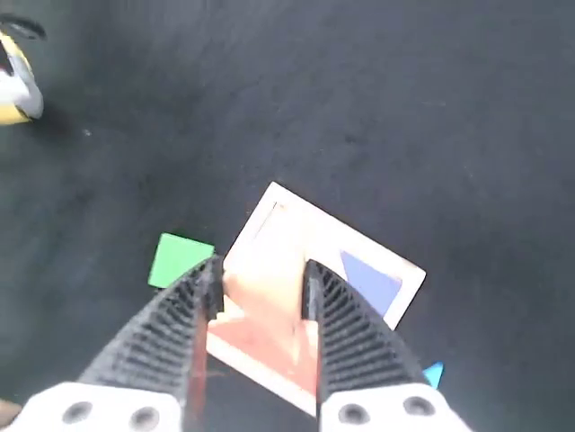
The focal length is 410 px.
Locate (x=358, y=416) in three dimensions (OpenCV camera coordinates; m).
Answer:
(0.014, 0.038, 0.075)

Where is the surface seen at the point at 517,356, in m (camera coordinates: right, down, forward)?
(0.163, 0.102, 0.284)

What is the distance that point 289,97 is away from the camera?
28.6cm

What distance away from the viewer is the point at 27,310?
0.939 ft

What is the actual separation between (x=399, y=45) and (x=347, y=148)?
3.14 inches

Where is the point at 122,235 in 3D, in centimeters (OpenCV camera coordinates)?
(-11.2, 1.8, 28.6)

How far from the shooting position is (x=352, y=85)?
0.286 metres

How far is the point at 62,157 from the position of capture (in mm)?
286

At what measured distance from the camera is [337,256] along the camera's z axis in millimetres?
284

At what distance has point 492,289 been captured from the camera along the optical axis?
285 millimetres

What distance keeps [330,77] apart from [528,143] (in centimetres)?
14.5

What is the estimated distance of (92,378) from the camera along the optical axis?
81 mm

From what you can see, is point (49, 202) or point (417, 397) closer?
point (417, 397)

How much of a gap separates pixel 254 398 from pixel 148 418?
23.1 centimetres

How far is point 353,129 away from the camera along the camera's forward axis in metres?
0.285

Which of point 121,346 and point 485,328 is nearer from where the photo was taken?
point 121,346

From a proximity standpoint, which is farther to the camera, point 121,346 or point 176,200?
point 176,200

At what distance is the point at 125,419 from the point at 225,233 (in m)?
0.214

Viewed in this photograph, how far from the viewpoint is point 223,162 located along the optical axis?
286 mm

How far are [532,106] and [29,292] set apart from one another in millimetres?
374

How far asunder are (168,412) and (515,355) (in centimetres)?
28.6
